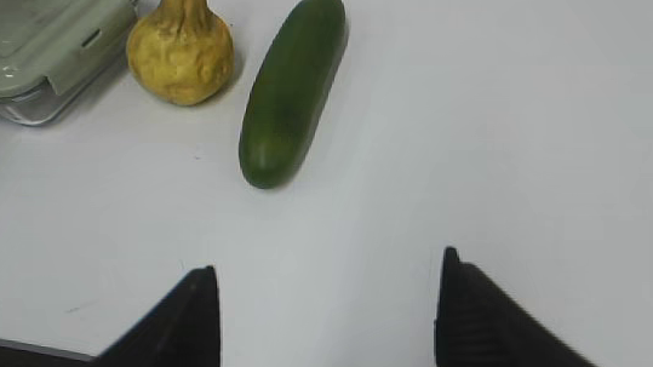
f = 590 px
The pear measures 2.8 in across.
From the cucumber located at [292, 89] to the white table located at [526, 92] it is 7.0 in.
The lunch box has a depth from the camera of 15.7 in.
